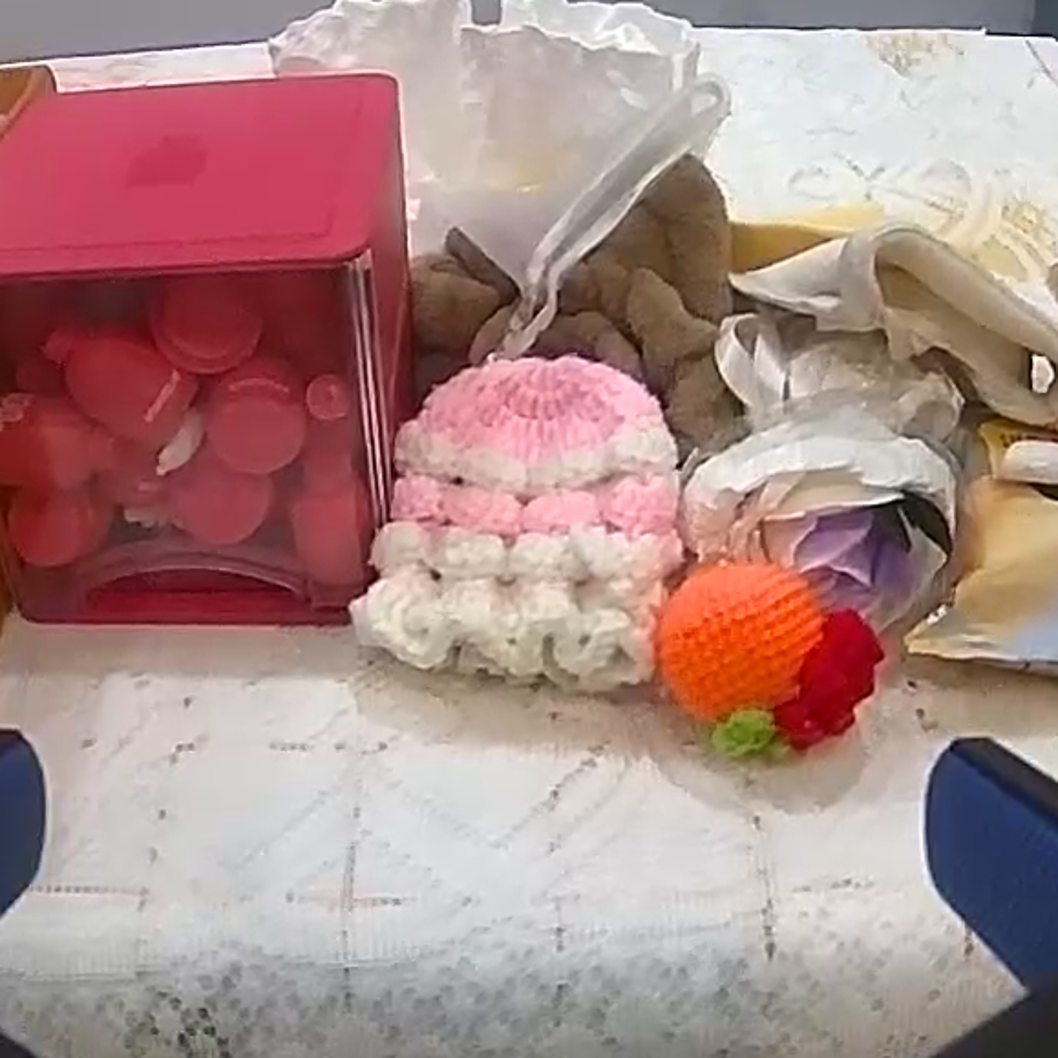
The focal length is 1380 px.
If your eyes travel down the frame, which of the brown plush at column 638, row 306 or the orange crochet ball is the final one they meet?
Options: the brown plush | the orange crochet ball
the orange crochet ball

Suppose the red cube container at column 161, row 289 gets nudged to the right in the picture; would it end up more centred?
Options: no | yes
yes

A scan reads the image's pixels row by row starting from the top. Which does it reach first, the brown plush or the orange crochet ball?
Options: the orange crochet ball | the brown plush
the brown plush

